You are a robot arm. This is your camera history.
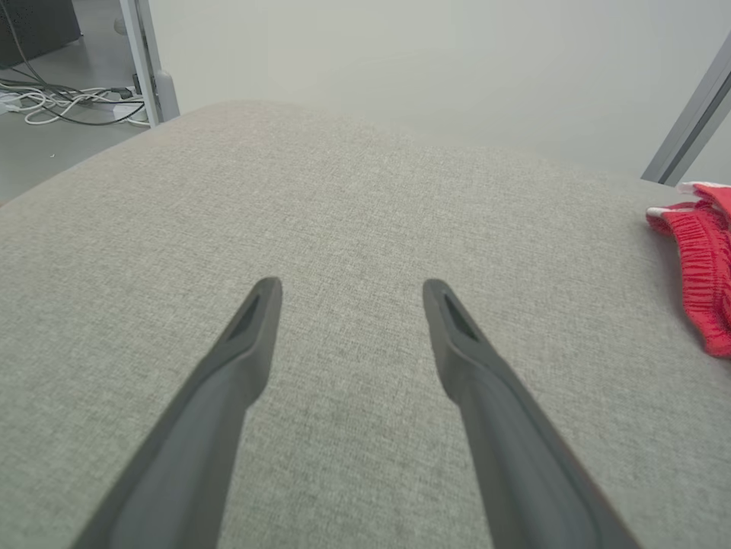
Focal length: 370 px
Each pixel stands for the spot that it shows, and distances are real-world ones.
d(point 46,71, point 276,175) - 1.62 m
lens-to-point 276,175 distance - 0.28 m
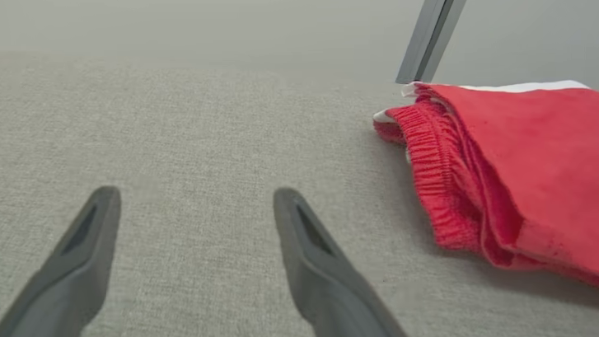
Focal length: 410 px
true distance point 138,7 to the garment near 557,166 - 0.61 m
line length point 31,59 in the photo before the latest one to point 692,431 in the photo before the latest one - 2.07 m
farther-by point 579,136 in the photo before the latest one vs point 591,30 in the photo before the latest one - 0.09 m
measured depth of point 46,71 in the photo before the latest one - 1.28 m
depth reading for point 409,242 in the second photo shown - 0.22 m
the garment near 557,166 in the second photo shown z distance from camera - 0.23 m
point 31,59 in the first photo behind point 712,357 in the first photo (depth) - 1.17 m
